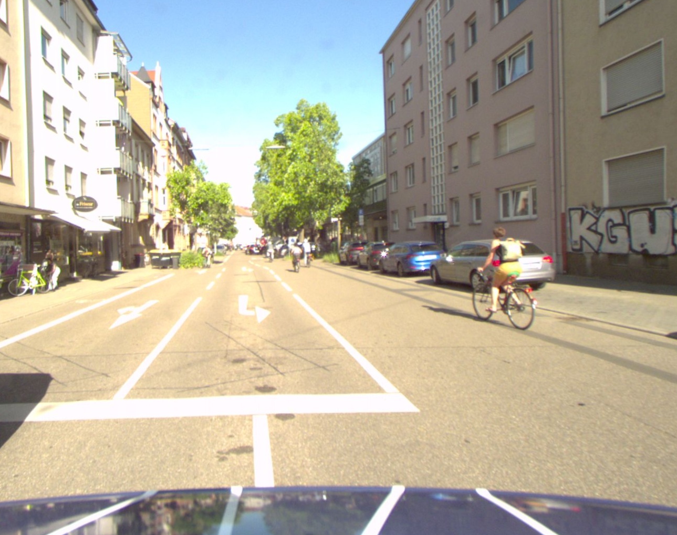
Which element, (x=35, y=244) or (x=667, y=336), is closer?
(x=667, y=336)

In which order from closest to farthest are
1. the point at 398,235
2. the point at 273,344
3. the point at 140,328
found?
the point at 273,344
the point at 140,328
the point at 398,235

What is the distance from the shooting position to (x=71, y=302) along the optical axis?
14207 millimetres

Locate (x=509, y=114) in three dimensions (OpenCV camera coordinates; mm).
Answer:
(6502, -6215, 20958)

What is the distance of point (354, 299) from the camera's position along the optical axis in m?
13.9

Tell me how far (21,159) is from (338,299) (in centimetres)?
1282

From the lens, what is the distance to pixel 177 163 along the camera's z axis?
184ft

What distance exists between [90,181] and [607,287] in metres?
22.8

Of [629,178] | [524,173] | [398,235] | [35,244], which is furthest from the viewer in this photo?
[398,235]

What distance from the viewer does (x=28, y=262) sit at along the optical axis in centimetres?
1610

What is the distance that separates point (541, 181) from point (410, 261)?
5317 mm

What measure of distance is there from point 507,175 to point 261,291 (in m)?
11.7

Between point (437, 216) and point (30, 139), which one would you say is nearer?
point (30, 139)

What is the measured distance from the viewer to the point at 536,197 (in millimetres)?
20178

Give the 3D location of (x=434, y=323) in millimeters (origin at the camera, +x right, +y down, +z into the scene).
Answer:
(1705, 1078, 10014)

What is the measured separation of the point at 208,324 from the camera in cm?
964

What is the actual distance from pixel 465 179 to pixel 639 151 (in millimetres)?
10269

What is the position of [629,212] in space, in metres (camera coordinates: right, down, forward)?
(7.85, -1.58, 15.52)

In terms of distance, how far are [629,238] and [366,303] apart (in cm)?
811

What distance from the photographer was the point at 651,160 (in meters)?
14.8

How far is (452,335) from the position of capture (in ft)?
28.8

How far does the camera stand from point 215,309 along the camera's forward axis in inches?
469

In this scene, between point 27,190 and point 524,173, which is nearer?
point 27,190
